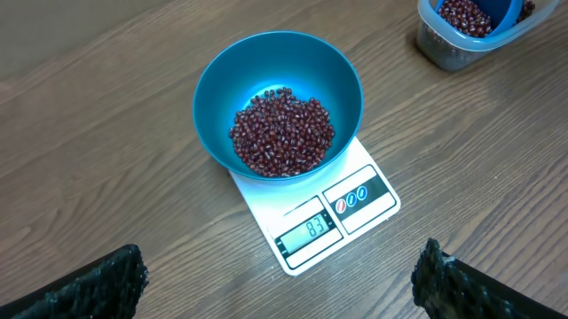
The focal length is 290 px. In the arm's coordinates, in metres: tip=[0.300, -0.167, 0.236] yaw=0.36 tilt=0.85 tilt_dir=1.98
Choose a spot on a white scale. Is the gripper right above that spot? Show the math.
White scale: at (314, 212)
Going straight down, the gripper lands at: (295, 273)
Error right in the picture ≈ 0.022 m
Error up in the picture ≈ 0.064 m
Picture right, in the arm's axes = (cos(yaw), sin(yaw)) = (cos(0.36), sin(0.36)) = (0.936, 0.352)
Picture up, in the arm's axes = (-sin(yaw), cos(yaw)) = (-0.352, 0.936)
Move = error right × picture right + error up × picture up = 0.022 × (0.936, 0.352) + 0.064 × (-0.352, 0.936) = (-0.002, 0.068) m
Target = tip + move = (0.300, -0.167) + (-0.002, 0.068) = (0.298, -0.099) m
Length of the move = √((-0.002)² + 0.068²) = 0.068 m
Lined up (within 0.02 m)? 0.068 ≥ 0.02, so no
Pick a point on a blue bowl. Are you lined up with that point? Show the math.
Blue bowl: at (279, 58)
Going straight down, the gripper lands at: (295, 273)
Error right in the picture ≈ -0.016 m
Error up in the picture ≈ 0.228 m
Picture right, in the arm's axes = (cos(yaw), sin(yaw)) = (cos(0.36), sin(0.36)) = (0.936, 0.352)
Picture up, in the arm's axes = (-sin(yaw), cos(yaw)) = (-0.352, 0.936)
Move = error right × picture right + error up × picture up = -0.016 × (0.936, 0.352) + 0.228 × (-0.352, 0.936) = (-0.095, 0.208) m
Target = tip + move = (0.300, -0.167) + (-0.095, 0.208) = (0.205, 0.041) m
Length of the move = √((-0.095)² + 0.208²) = 0.229 m
Lined up (within 0.02 m)? 0.229 ≥ 0.02, so no
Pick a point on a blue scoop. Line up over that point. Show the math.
Blue scoop: at (500, 13)
Going straight down, the gripper lands at: (295, 273)
Error right in the picture ≈ 0.266 m
Error up in the picture ≈ 0.308 m
Picture right, in the arm's axes = (cos(yaw), sin(yaw)) = (cos(0.36), sin(0.36)) = (0.936, 0.352)
Picture up, in the arm's axes = (-sin(yaw), cos(yaw)) = (-0.352, 0.936)
Move = error right × picture right + error up × picture up = 0.266 × (0.936, 0.352) + 0.308 × (-0.352, 0.936) = (0.141, 0.382) m
Target = tip + move = (0.300, -0.167) + (0.141, 0.382) = (0.441, 0.215) m
Length of the move = √(0.141² + 0.382²) = 0.407 m
Lined up already (within 0.02 m)? 0.407 ≥ 0.02, so no
